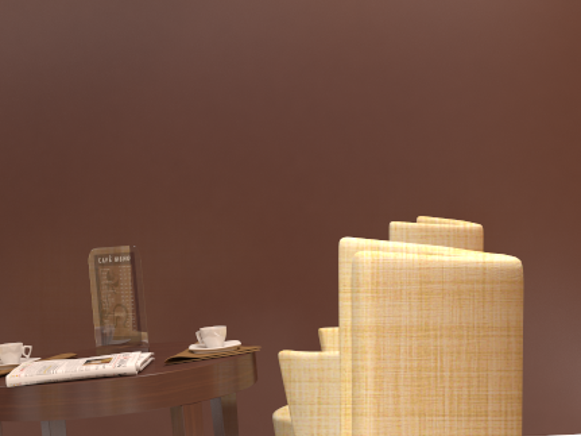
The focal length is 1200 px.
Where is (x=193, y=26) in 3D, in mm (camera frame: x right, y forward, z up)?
(-405, 4955, 797)

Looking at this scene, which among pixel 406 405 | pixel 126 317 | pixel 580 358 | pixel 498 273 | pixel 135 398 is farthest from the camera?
pixel 580 358

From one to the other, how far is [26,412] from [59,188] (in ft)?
6.59

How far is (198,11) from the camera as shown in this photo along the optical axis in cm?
495

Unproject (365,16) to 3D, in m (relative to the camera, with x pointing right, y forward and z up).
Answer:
(0.31, 4.86, 0.82)

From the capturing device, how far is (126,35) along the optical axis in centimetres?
498

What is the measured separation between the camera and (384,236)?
191 inches

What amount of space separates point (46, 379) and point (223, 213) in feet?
6.31

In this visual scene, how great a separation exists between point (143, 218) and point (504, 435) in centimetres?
367

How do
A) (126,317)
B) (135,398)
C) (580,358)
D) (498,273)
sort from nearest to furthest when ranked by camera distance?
(498,273) < (135,398) < (126,317) < (580,358)

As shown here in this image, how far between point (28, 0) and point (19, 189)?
31.5 inches

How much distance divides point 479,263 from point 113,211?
12.4ft

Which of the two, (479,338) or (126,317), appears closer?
(479,338)

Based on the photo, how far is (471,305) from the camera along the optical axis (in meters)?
1.34

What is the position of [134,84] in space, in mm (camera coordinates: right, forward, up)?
(-655, 4981, 559)

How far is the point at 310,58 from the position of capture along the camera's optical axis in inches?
193

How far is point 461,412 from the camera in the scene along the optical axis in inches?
52.6

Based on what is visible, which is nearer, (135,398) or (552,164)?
(135,398)

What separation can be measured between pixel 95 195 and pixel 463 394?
381 cm

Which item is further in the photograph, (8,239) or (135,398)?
(8,239)

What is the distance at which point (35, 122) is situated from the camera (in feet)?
16.5

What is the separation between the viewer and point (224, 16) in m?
4.94

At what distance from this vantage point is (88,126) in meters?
5.00
